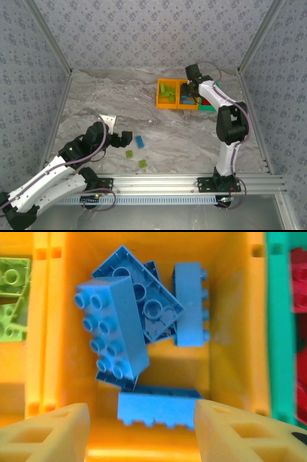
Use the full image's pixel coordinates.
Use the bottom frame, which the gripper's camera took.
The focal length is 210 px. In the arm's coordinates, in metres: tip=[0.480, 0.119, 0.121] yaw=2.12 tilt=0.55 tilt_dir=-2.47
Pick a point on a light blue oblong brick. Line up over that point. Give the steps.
Light blue oblong brick: at (157, 406)
Going straight down, the gripper lands at: (148, 385)
Offset right in the image ≈ 0.007 m
Offset up in the image ≈ -0.014 m
Image right, in the arm's axes = (cos(yaw), sin(yaw)) = (cos(2.12), sin(2.12)) = (-0.522, 0.853)
Image up, in the arm's axes = (-sin(yaw), cos(yaw)) = (-0.853, -0.522)
Move = offset right × image right + offset up × image up = 0.007 × (-0.522, 0.853) + (-0.014) × (-0.853, -0.522) = (0.008, 0.013) m
Goal = tip + move = (0.480, 0.119) + (0.008, 0.013) = (0.488, 0.132) m
Length of the move = √(0.008² + 0.013²) = 0.015 m
Lined up before moving (within 0.02 m)? 0.015 < 0.02, so yes
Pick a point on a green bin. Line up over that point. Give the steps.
Green bin: at (271, 309)
Going straight down, the gripper lands at: (148, 385)
Offset right in the image ≈ 0.069 m
Offset up in the image ≈ 0.047 m
Image right, in the arm's axes = (cos(yaw), sin(yaw)) = (cos(2.12), sin(2.12)) = (-0.522, 0.853)
Image up, in the arm's axes = (-sin(yaw), cos(yaw)) = (-0.853, -0.522)
Move = offset right × image right + offset up × image up = 0.069 × (-0.522, 0.853) + 0.047 × (-0.853, -0.522) = (-0.076, 0.034) m
Goal = tip + move = (0.480, 0.119) + (-0.076, 0.034) = (0.404, 0.153) m
Length of the move = √((-0.076)² + 0.034²) = 0.083 m
Lined up before moving (within 0.02 m)? 0.083 ≥ 0.02, so no
